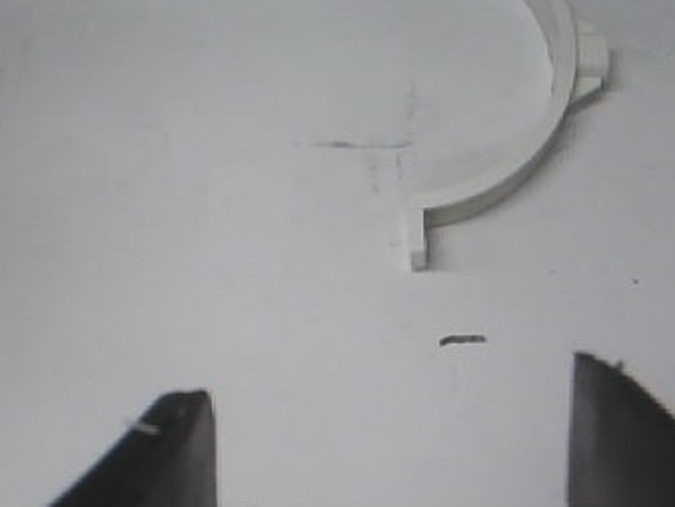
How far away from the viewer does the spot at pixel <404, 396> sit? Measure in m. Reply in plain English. Seen from the camera, the spot at pixel <404, 396> lies at a depth of 0.327 m.
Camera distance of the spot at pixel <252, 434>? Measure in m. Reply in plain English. The spot at pixel <252, 434> lies at roughly 0.327 m from the camera.
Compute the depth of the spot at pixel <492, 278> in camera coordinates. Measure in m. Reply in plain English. Along the camera's viewing axis, the spot at pixel <492, 278> is 0.336 m out.
